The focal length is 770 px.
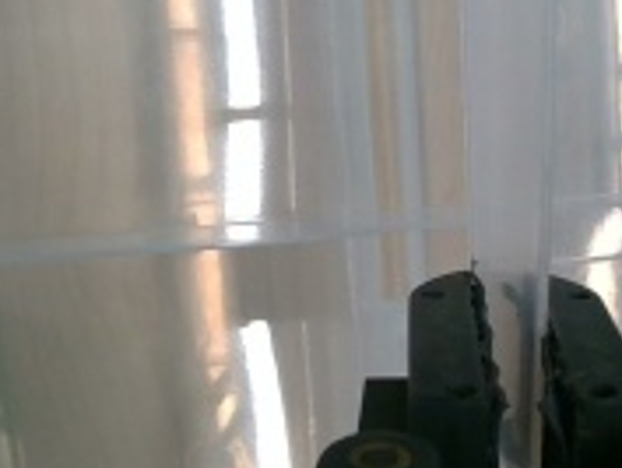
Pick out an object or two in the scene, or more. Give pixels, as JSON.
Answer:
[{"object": "upright clear plastic wall", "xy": [507, 131]}]

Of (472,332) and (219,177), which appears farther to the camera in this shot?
(219,177)

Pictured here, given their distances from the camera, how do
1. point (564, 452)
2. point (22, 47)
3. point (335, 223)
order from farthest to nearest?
point (335, 223) > point (22, 47) > point (564, 452)

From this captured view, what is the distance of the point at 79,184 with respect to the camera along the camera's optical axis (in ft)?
0.844

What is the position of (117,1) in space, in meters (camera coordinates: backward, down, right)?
(-0.257, -0.072, -0.059)

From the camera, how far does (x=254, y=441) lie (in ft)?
0.895

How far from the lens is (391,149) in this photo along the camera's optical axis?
0.277 metres

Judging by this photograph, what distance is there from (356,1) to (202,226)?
94 mm

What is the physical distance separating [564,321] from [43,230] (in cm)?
20.0

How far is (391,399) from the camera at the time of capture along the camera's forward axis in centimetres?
8.9

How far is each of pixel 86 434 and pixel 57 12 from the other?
0.134 m

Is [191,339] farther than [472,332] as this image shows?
Yes

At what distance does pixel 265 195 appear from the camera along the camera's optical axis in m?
0.270

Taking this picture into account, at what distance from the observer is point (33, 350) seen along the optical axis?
25.6 centimetres

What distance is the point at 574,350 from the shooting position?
0.084 metres

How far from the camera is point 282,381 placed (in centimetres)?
27.4

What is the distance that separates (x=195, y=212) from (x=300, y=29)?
7.2 cm

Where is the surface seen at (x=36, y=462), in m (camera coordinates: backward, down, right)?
(-0.257, 0.074, -0.087)
